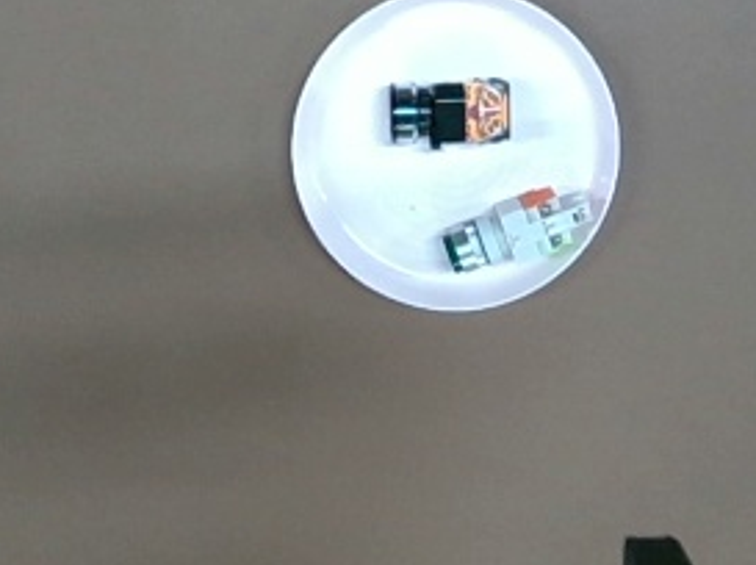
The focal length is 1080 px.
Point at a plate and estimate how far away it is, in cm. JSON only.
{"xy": [380, 200], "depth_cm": 62.6}
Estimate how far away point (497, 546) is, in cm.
65.4
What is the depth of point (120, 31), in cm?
62.1
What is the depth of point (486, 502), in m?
0.650
